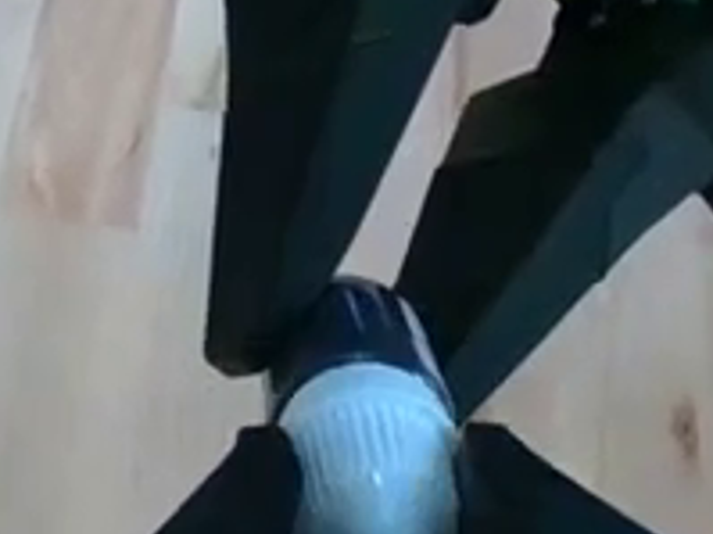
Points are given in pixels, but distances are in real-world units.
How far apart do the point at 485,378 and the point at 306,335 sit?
0.085 ft

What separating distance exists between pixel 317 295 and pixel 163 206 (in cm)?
23.5

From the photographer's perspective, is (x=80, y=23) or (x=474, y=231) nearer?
(x=474, y=231)

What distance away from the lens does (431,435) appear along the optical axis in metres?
0.10

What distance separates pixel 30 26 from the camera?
1.230ft

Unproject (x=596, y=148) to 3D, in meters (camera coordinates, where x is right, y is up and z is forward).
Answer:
(0.029, 0.015, 0.146)

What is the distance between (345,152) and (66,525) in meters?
0.20

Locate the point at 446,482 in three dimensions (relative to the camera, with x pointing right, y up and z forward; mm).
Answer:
(8, -19, 101)

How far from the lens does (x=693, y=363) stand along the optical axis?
1.213ft

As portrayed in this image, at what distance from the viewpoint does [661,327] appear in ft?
1.23

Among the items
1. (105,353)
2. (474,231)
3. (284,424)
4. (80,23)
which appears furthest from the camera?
(80,23)

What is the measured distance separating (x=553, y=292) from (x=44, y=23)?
0.28 metres

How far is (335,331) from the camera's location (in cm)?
12.1

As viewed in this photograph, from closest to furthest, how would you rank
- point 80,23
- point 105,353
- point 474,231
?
point 474,231
point 105,353
point 80,23

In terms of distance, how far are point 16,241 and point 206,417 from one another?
77 millimetres

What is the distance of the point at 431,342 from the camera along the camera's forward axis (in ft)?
0.47

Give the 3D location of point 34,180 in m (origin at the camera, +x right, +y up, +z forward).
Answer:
(-0.097, 0.026, 0.347)

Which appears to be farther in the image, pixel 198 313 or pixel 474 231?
pixel 198 313

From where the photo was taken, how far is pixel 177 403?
0.32 metres

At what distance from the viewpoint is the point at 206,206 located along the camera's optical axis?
0.36 metres

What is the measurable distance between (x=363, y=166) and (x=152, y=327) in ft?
0.71

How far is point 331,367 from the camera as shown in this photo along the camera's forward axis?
0.368 ft
